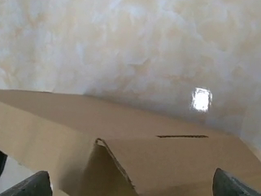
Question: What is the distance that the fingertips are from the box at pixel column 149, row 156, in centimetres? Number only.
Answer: 1.9

